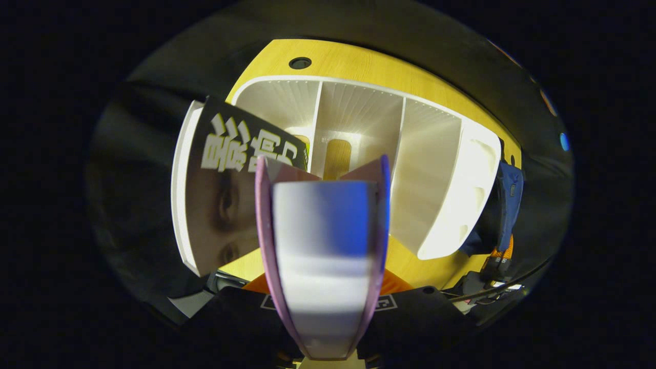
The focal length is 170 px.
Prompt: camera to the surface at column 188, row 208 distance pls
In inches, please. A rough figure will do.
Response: Maybe 3 in.

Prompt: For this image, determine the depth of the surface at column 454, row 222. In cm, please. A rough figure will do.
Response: The surface at column 454, row 222 sits about 18 cm away.

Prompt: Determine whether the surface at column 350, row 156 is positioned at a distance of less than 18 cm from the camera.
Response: no

